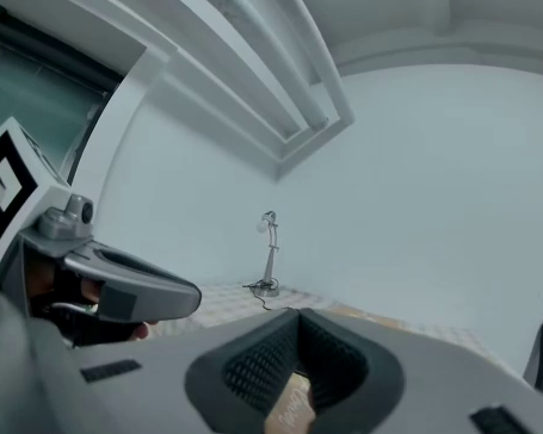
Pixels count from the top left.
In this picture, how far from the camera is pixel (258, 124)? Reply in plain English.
In this image, the depth of pixel (258, 124) is roughly 114.8 cm.
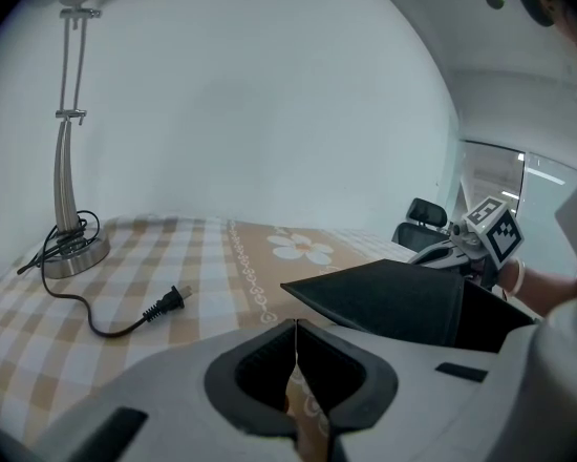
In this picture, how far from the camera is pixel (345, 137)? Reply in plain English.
In this image, the depth of pixel (345, 137) is roughly 54.6 cm.
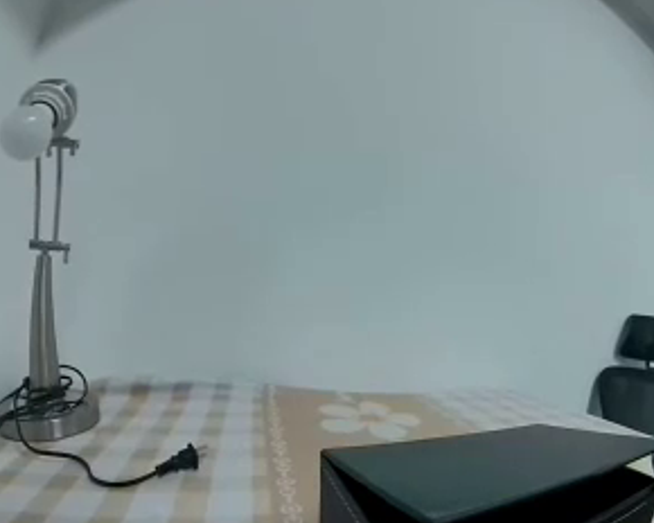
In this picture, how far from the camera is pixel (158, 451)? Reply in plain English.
In this image, the depth of pixel (158, 451) is roughly 34.9 cm.
